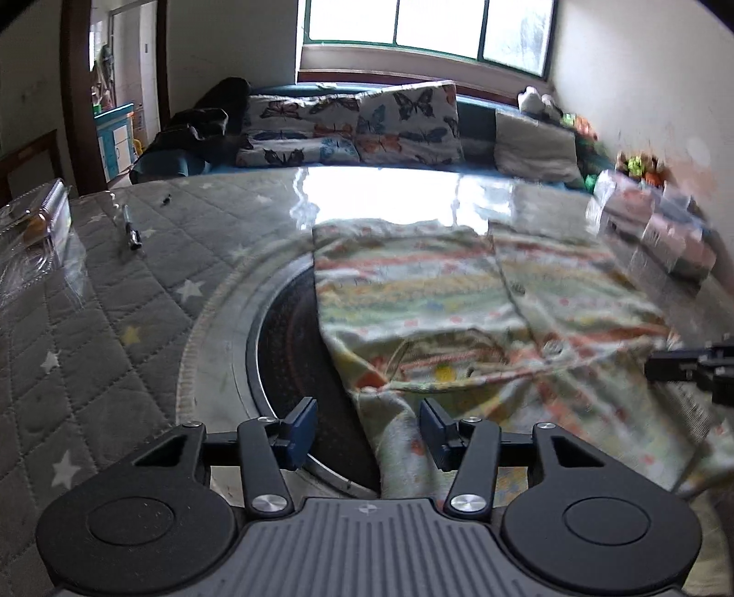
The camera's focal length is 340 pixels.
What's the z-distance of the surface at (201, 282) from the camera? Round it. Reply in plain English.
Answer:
Seen from the camera, the surface at (201, 282) lies at a depth of 25 cm.
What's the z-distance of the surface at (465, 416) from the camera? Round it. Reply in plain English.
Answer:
Seen from the camera, the surface at (465, 416) lies at a depth of 17 cm.
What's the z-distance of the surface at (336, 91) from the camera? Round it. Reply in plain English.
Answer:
Seen from the camera, the surface at (336, 91) lies at a depth of 154 cm.
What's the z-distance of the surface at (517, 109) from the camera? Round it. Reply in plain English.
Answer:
Seen from the camera, the surface at (517, 109) lies at a depth of 177 cm.
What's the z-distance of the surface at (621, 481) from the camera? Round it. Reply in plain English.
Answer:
Seen from the camera, the surface at (621, 481) lies at a depth of 6 cm.
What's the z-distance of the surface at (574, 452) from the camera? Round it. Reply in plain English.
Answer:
Seen from the camera, the surface at (574, 452) lies at a depth of 8 cm.
